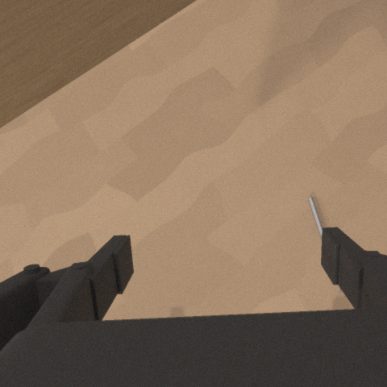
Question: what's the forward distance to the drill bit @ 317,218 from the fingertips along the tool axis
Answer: 3.2 in

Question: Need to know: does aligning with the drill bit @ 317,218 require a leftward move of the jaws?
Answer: no

